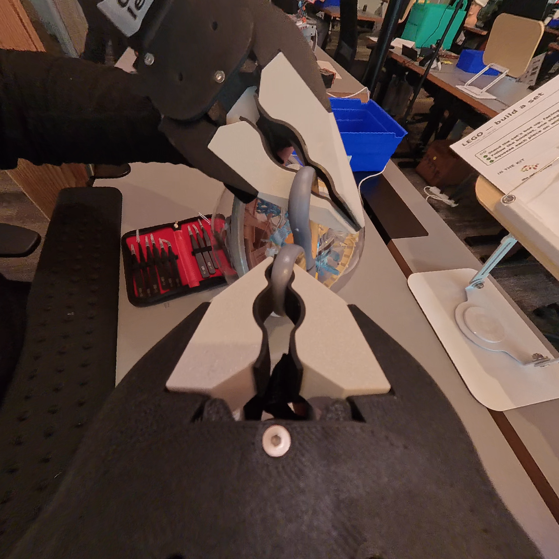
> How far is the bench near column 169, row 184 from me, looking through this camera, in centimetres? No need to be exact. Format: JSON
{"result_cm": 52}
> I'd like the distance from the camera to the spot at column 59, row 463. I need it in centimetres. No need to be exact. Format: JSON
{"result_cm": 22}
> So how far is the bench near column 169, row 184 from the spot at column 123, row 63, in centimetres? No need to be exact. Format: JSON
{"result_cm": 50}
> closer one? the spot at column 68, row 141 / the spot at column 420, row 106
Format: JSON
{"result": "spot at column 68, row 141"}
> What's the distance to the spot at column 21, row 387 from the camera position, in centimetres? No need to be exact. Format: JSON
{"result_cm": 25}
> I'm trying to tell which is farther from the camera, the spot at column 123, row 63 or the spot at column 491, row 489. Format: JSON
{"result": "spot at column 123, row 63"}
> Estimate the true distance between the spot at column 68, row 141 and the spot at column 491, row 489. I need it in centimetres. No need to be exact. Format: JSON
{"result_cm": 41}
